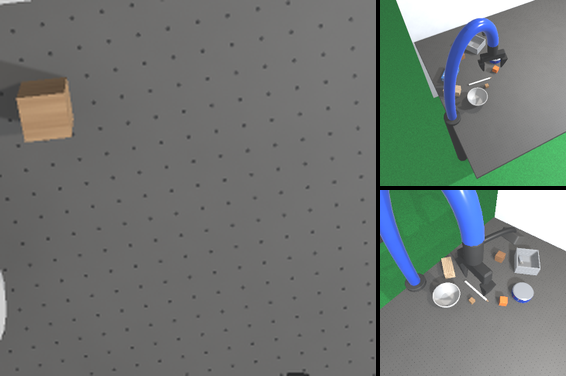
is the block at (x=45, y=108) further away than 50 cm from cam
1. No
2. Yes

1.

The block at (x=45, y=108) and the spot at pixel (x=98, y=119): distance?
1. 14.0 cm
2. 5.0 cm
3. 8.4 cm
4. 3.0 cm

4.

Give me the range from the camera to the spot at pixel (x=356, y=97).
1. 14.8 cm
2. 31.3 cm
3. 21.6 cm
4. 10.2 cm

2.

Using depth, how far is the spot at pixel (x=356, y=97) from the spot at pixel (x=270, y=49)?
1. 1.0 cm
2. 2.1 cm
3. 4.4 cm
4. 9.0 cm

3.

Could you estimate how far the spot at pixel (x=175, y=332) is from the camera?
1. 71.8 cm
2. 9.4 cm
3. 18.5 cm
4. 36.4 cm

4.

Where along the depth axis is the spot at pixel (x=364, y=189), counting from the camera?
1. 8.1 cm
2. 68.2 cm
3. 16.5 cm
4. 33.5 cm

4.

